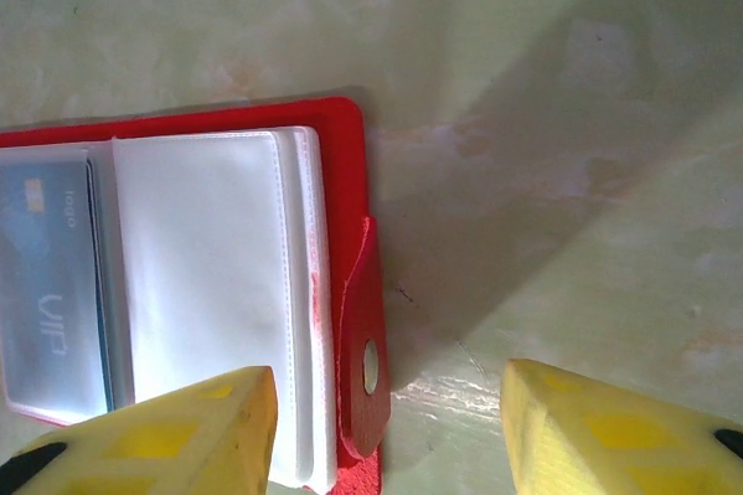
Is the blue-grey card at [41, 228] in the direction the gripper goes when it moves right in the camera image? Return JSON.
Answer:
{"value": "no"}
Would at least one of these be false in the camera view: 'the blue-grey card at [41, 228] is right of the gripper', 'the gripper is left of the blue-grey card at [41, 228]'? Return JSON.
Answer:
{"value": "yes"}
